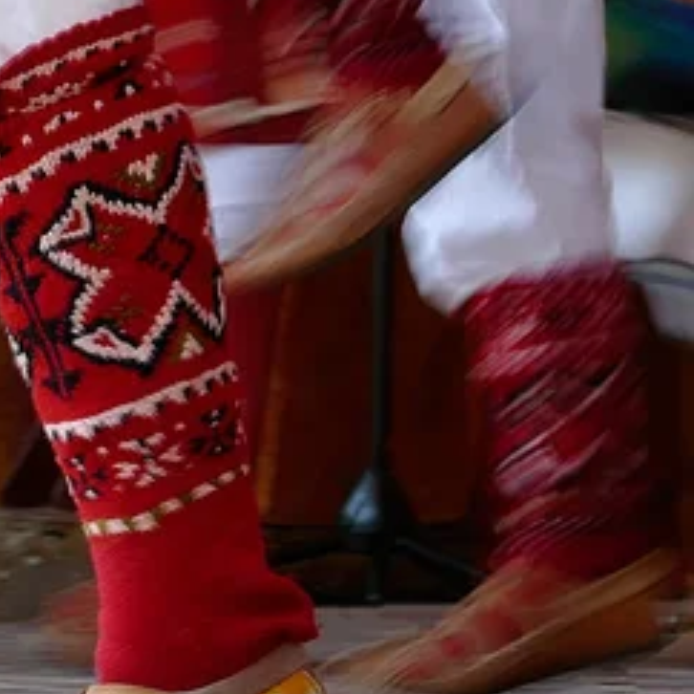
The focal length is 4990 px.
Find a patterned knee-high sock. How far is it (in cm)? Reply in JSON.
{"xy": [127, 345], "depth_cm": 272.0}
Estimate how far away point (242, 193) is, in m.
4.18
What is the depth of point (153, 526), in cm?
272.9
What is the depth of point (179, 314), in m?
2.73
